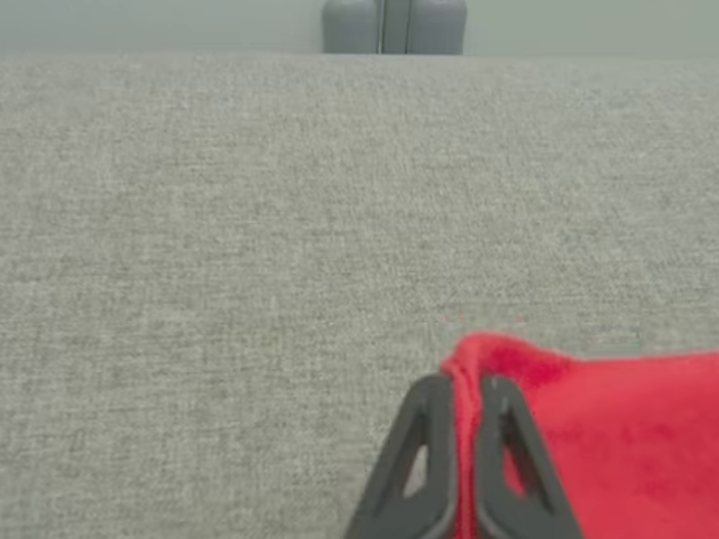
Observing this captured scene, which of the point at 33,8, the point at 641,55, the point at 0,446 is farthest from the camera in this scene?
the point at 641,55

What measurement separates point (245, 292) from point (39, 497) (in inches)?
2.44

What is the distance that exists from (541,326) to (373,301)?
39 mm

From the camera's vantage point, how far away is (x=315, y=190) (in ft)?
0.682

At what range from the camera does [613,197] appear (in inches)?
8.30

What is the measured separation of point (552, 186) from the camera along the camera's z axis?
0.703 feet

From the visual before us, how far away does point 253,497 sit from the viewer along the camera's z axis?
14.1 centimetres

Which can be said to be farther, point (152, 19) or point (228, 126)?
point (152, 19)

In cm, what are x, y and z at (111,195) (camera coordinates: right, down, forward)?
(-6.2, -1.8, 20.4)

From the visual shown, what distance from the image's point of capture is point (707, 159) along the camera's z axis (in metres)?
0.228

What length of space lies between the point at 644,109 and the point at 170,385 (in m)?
0.177

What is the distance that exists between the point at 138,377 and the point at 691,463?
0.371 feet

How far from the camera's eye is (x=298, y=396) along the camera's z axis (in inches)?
6.24

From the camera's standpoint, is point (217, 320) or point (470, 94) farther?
point (470, 94)

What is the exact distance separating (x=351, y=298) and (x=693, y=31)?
1.834 feet

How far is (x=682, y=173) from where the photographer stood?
22.2 cm

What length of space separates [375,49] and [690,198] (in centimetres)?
41.5

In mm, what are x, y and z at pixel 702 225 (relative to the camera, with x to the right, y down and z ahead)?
(94, -13, 203)

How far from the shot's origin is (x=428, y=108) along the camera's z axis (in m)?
0.243

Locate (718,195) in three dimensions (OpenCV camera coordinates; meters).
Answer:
(0.103, -0.022, 0.214)

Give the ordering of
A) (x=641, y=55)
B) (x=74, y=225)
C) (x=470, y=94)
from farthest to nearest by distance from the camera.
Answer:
(x=641, y=55), (x=470, y=94), (x=74, y=225)

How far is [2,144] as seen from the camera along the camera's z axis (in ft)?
0.722

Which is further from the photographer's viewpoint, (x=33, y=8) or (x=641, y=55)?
(x=641, y=55)
